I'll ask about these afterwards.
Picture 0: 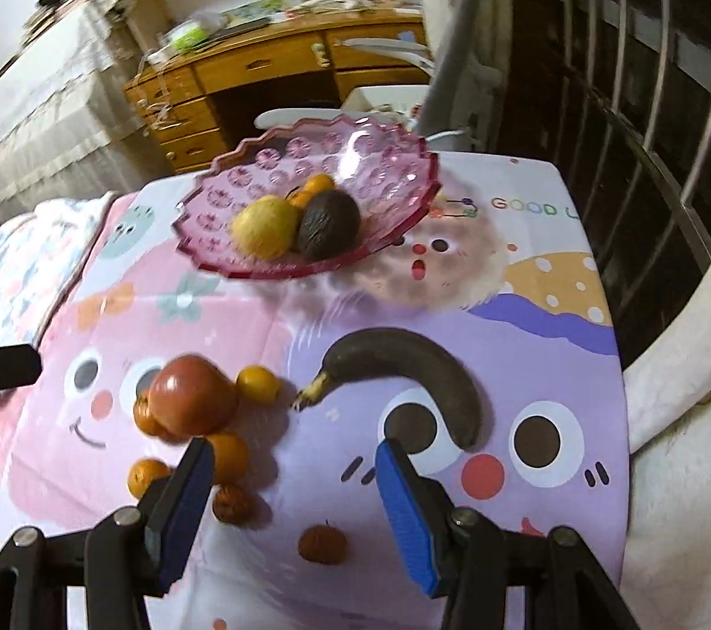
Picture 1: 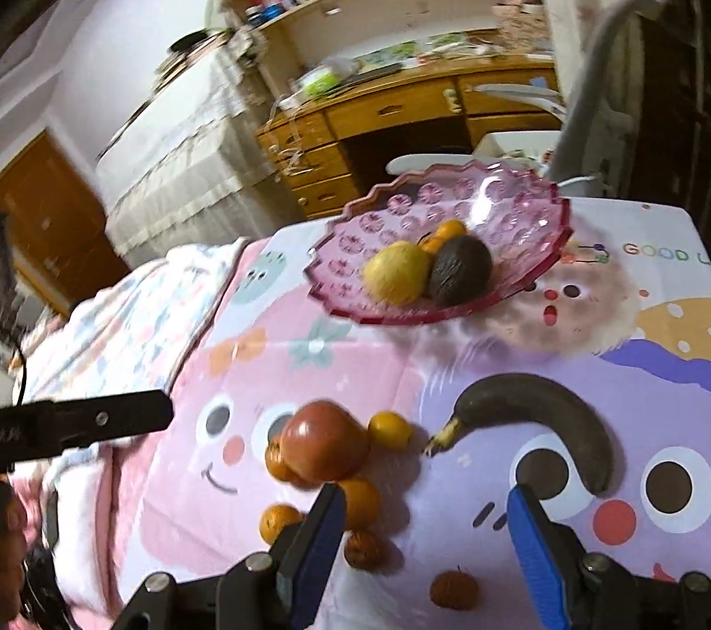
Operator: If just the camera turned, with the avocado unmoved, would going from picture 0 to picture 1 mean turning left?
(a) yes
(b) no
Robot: (a) yes
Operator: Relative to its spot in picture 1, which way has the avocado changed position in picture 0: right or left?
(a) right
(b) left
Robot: (b) left
